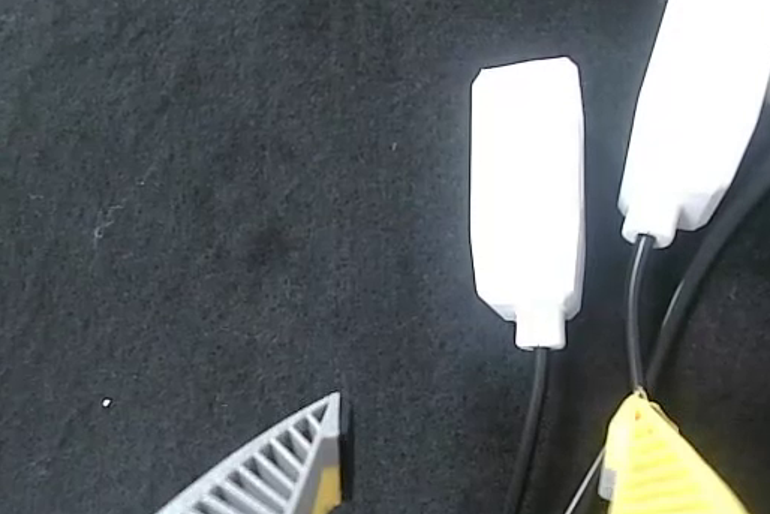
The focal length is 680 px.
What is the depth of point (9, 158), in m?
0.22
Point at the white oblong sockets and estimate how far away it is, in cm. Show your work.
Position in the image: (528, 195)
Opposite edges: (524, 62), (529, 350)
Span in the image = sqrt((529 - 524)^2 + (350 - 62)^2) = 288 px
Real span ≈ 5.8 cm
Depth = focal length * real span / span in the image = 680 * 5.8 / 288 = 13.7 cm
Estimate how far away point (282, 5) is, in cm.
20.3
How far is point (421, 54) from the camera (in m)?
0.18
